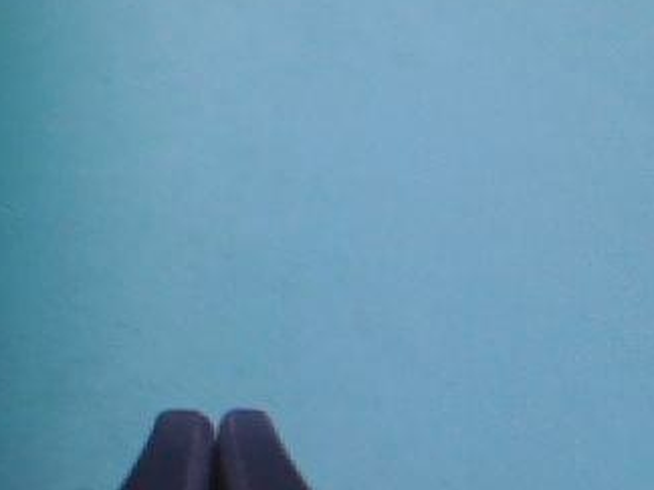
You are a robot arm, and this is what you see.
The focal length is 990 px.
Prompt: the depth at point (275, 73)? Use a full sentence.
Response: Looking through the camera, point (275, 73) is about 498 mm away.

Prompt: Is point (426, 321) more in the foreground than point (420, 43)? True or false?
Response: True

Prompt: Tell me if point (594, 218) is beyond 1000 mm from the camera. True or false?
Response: False

